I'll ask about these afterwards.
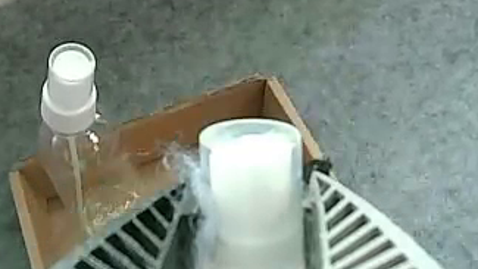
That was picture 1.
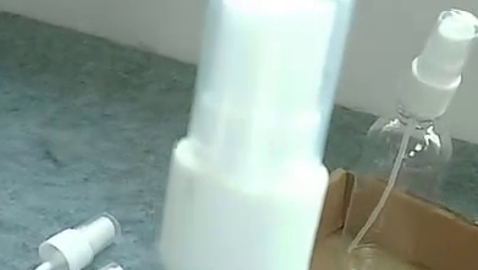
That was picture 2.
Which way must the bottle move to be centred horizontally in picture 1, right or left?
right
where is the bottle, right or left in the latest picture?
right
